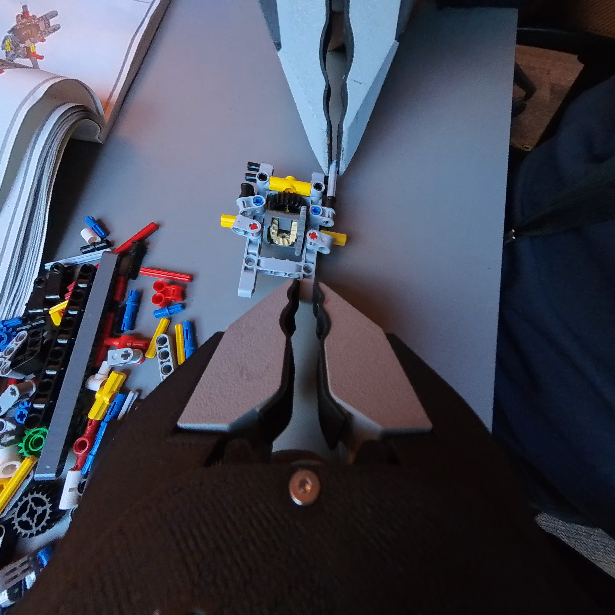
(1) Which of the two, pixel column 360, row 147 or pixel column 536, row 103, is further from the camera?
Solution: Pixel column 536, row 103
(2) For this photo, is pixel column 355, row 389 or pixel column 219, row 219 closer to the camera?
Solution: Pixel column 355, row 389
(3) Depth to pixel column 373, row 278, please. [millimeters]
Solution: About 162mm
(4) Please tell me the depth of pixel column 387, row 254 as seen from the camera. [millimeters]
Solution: About 167mm
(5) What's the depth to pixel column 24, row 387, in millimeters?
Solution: About 131mm
